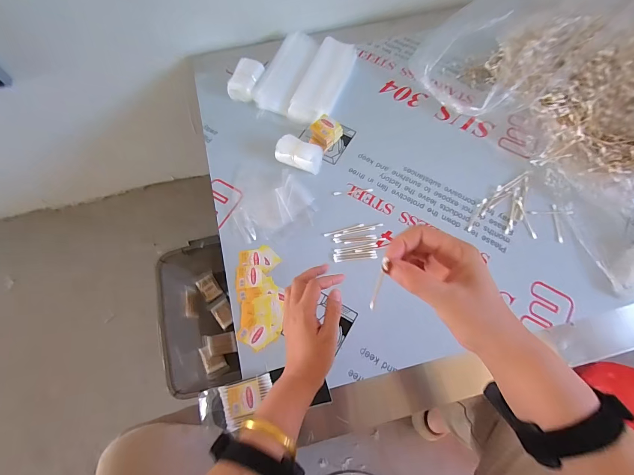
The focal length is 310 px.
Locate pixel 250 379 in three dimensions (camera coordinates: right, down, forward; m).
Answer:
(-0.099, 0.212, 0.467)

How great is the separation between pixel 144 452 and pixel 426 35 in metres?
0.879

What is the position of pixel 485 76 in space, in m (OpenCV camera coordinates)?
(0.353, -0.337, 0.658)

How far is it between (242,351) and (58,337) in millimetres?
871

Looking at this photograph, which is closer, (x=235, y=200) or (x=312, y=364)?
(x=312, y=364)

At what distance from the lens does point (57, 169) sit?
0.899 meters

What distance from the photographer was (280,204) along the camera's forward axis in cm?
56.0

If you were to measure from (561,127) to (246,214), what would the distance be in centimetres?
60.0

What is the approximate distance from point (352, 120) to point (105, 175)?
0.820 meters

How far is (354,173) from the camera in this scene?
0.594 m

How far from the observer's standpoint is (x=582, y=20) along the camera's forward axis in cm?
57.8

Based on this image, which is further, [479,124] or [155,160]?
[155,160]

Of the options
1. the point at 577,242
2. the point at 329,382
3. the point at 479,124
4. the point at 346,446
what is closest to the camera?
the point at 329,382

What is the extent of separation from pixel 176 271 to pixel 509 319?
84.5 centimetres

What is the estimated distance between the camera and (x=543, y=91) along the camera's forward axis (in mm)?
578

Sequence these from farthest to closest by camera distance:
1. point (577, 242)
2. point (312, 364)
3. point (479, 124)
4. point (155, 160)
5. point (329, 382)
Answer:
point (155, 160), point (479, 124), point (577, 242), point (329, 382), point (312, 364)

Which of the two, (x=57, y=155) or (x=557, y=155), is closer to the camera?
(x=557, y=155)

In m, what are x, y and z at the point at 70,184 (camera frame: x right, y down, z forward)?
(-0.737, -0.158, 0.938)

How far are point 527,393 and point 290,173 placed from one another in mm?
467

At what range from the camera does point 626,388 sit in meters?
0.704

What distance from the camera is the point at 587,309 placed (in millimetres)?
531

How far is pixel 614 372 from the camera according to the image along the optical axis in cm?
75.9

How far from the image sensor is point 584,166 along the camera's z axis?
565mm
